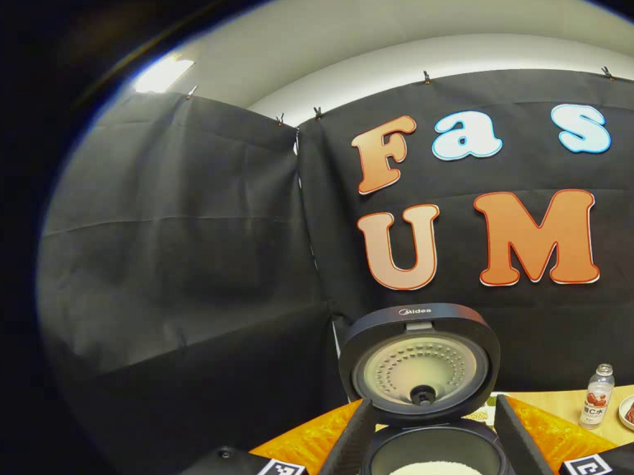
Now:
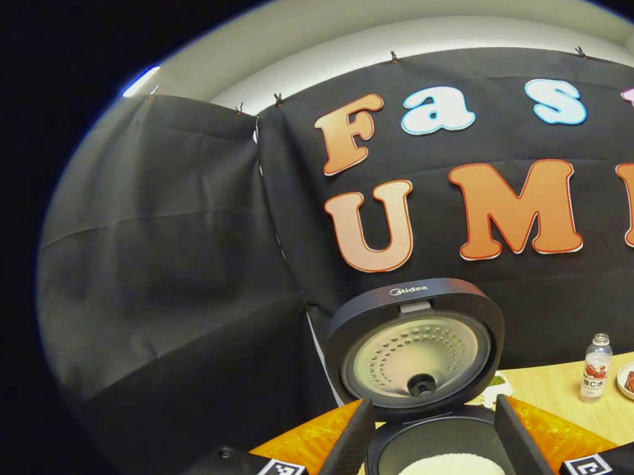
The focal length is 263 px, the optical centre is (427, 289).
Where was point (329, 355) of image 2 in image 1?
[344, 360]
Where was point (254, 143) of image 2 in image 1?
[295, 156]
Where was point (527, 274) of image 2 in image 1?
[543, 302]
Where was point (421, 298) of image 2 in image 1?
[424, 319]
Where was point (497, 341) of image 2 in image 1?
[494, 363]
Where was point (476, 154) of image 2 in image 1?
[501, 182]
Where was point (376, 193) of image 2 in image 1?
[405, 215]
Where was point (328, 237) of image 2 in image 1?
[358, 253]
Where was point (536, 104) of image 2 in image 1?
[561, 131]
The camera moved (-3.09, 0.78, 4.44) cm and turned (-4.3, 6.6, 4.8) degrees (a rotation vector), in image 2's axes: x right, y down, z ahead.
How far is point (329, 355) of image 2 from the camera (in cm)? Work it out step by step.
In image 1: (344, 360)
Lens distortion: too large to triangulate
Depth by eye ≈ 27.7 cm
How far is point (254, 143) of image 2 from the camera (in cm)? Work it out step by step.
In image 1: (295, 156)
Lens distortion: too large to triangulate
Depth by eye ≈ 77.5 cm
